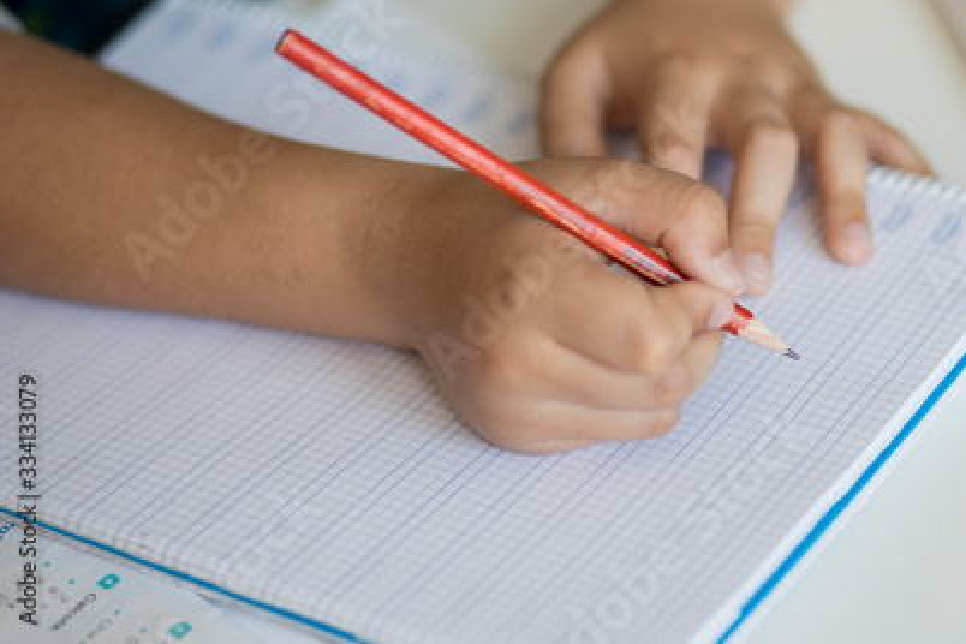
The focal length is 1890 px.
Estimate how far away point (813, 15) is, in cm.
71.4
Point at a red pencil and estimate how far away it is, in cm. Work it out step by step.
Position in the image: (503, 179)
Edges: (282, 39), (796, 356)
Span in the image = √((796 − 282)² + (356 − 39)²) = 604 px
True span ≈ 16.5 cm
Distance = focal length × true span / span in the image = 1890 × 16.5 / 604 = 51.6 cm
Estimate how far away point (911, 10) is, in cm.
70.1
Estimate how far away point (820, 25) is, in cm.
70.8
